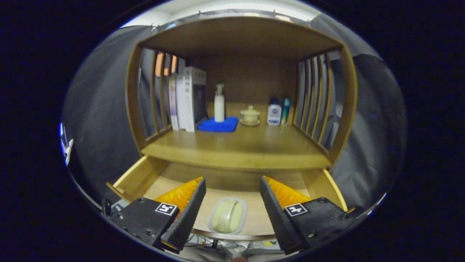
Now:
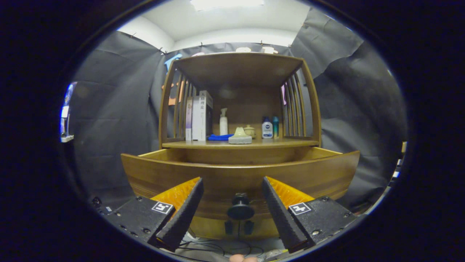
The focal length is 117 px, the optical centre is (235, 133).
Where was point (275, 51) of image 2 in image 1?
[291, 21]
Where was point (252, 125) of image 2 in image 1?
[256, 107]
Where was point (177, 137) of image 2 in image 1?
[160, 131]
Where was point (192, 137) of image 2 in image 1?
[180, 126]
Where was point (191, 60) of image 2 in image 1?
[162, 34]
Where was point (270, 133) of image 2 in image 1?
[277, 119]
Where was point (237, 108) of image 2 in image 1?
[238, 84]
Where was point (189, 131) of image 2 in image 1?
[175, 119]
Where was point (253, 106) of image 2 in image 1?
[260, 82]
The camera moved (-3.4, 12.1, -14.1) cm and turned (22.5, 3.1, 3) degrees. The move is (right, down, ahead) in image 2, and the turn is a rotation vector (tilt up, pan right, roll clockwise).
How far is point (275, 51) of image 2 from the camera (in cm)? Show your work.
Same point in image 1: (291, 21)
Lens distortion: too large to triangulate
Depth ≈ 97.7 cm
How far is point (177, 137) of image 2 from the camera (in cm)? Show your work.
Same point in image 1: (160, 131)
Lens distortion: too large to triangulate
Depth ≈ 45.3 cm
